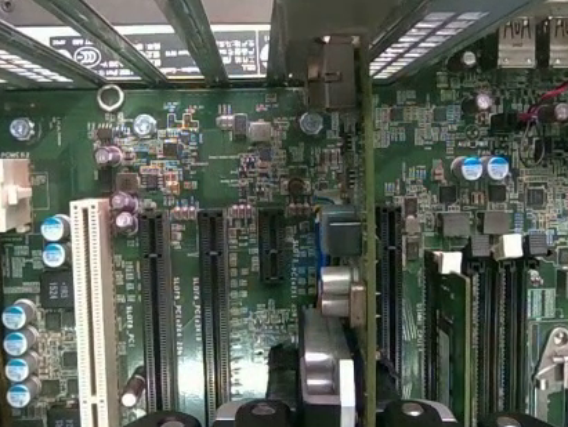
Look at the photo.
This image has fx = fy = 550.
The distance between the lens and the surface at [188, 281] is 19.5 centimeters.
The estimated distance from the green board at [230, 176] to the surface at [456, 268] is 8.4 centimeters.
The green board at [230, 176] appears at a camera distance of 19.3 centimeters.
